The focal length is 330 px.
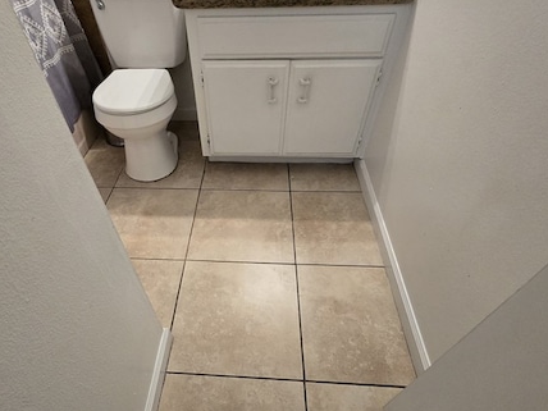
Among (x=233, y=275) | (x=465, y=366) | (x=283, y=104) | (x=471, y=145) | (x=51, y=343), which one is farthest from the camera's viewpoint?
(x=283, y=104)

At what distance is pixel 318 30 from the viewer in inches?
50.3

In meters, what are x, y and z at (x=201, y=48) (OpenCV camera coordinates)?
(-0.29, -0.59, 1.31)

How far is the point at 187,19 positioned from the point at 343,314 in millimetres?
1187

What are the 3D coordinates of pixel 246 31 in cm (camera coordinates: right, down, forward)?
(-11, -62, 127)

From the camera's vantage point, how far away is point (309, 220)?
4.86 ft

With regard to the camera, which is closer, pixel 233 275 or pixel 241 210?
pixel 233 275

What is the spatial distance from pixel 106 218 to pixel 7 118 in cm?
27

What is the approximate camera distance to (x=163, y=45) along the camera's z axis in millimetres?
1600

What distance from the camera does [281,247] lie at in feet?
4.42

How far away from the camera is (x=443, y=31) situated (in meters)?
1.00

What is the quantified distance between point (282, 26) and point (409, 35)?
1.41 ft

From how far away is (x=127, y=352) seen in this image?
2.20 feet

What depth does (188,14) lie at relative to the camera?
4.05 feet

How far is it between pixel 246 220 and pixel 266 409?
2.53 ft

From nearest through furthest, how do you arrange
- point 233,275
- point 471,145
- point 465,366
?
point 465,366, point 471,145, point 233,275

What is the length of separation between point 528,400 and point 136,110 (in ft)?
4.58

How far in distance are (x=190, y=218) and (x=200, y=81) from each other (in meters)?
0.57

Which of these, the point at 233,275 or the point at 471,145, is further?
the point at 233,275

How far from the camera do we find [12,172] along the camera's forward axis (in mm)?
349

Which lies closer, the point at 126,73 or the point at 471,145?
the point at 471,145

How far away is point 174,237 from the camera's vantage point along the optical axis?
4.46 ft

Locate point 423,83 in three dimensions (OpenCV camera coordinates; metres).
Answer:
(0.43, -0.35, 1.10)
